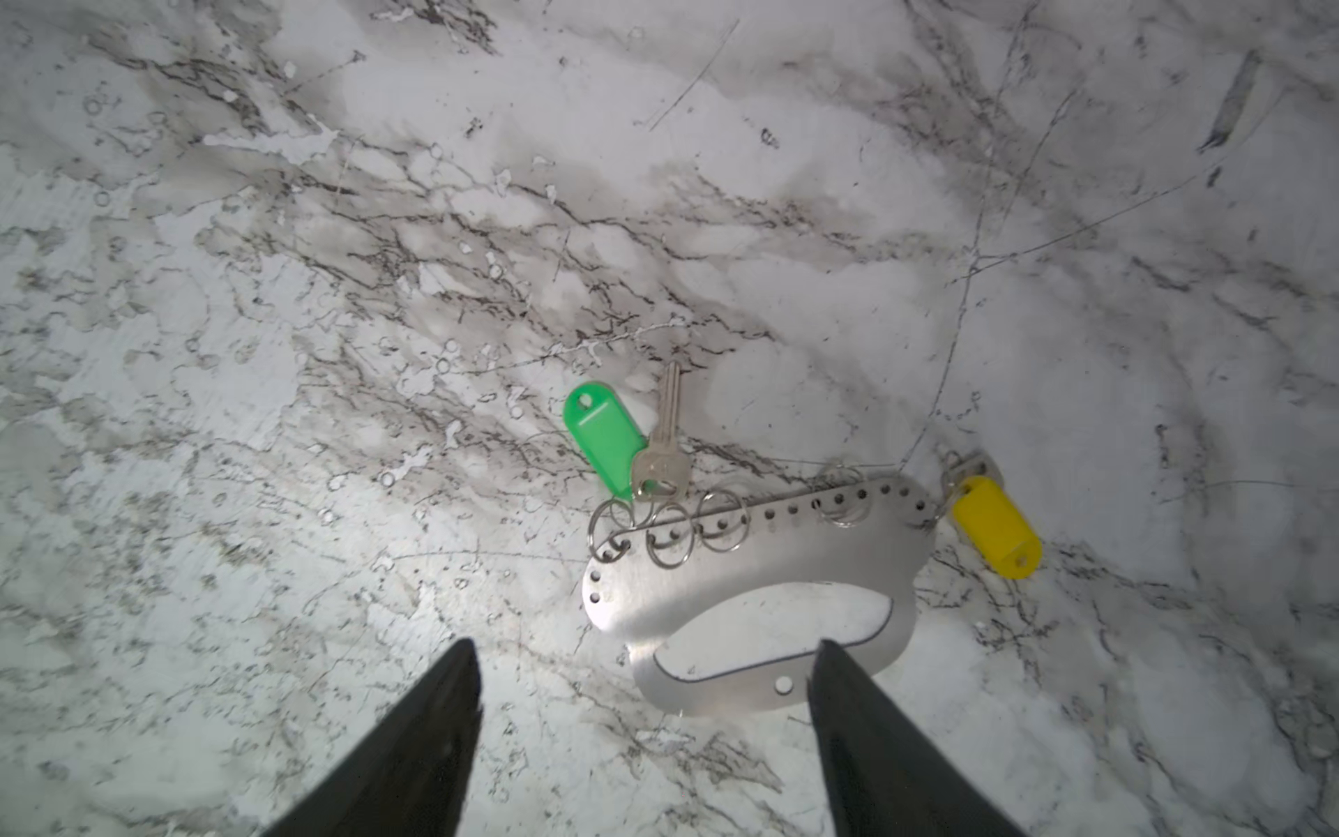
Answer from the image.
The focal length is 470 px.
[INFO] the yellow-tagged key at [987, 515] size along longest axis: 5 cm
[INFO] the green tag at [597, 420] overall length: 4 cm
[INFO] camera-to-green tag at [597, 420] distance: 19 cm
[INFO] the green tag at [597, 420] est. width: 2 cm
